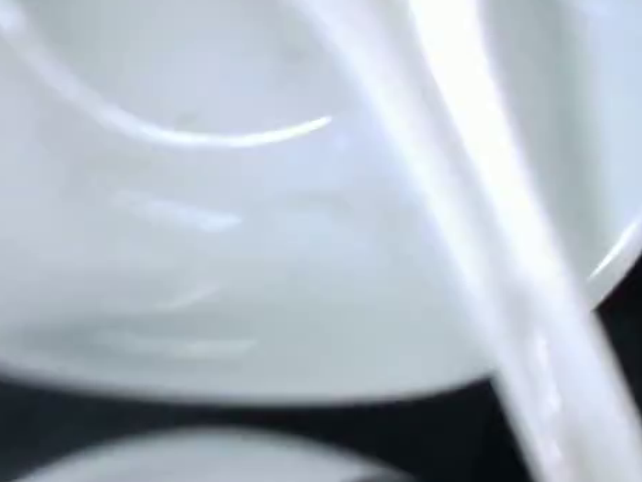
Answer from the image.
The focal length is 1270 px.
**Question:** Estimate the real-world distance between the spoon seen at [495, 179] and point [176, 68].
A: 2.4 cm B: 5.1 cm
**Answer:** B

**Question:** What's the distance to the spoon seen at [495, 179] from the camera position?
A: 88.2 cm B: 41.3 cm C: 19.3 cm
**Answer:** C

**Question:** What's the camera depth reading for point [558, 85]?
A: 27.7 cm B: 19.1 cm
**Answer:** B

